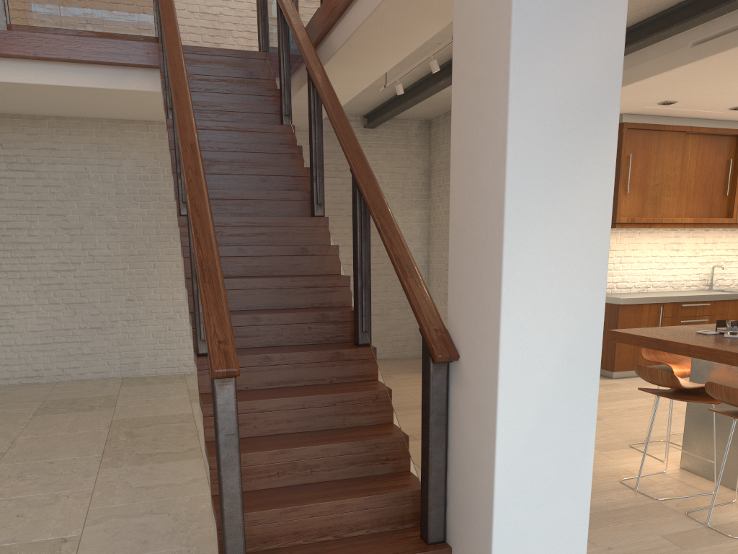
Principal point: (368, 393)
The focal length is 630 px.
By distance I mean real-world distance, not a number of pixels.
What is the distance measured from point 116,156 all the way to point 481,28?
5.84 m

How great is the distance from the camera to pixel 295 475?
9.98ft

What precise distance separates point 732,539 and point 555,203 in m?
2.10

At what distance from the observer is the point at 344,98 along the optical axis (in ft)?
19.7

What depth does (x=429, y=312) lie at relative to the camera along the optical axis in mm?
2721

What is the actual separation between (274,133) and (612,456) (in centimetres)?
360

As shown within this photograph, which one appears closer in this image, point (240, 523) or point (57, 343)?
point (240, 523)

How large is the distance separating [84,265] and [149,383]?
1.51 meters

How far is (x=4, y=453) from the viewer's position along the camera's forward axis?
4.71 metres

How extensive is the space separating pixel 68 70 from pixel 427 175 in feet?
14.0

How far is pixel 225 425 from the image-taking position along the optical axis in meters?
2.43

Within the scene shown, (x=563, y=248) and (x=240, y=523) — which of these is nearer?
(x=563, y=248)

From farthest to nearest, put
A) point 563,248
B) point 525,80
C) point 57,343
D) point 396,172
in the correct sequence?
point 396,172
point 57,343
point 563,248
point 525,80

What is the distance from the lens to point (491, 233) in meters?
2.26

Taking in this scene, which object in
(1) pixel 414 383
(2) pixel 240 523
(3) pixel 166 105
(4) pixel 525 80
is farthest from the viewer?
(3) pixel 166 105

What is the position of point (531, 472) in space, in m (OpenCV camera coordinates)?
(0.63, 0.30, 2.44)

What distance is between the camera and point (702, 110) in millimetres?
6488

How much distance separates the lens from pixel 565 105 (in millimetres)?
2155

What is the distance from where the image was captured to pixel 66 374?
7241 mm

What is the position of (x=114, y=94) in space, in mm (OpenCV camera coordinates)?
(-2343, -2751, 5779)

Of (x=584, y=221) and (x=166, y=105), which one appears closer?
(x=584, y=221)

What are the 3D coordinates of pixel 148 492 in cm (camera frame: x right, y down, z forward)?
(-138, 61, 392)

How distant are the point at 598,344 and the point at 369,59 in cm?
344
